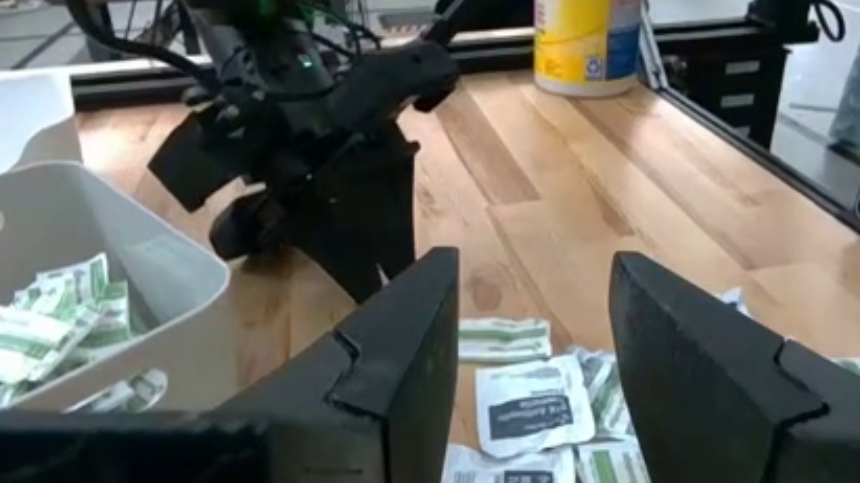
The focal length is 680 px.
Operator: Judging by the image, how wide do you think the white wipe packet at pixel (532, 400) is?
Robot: 4.8 cm
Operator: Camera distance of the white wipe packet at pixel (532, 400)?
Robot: 29.8 cm
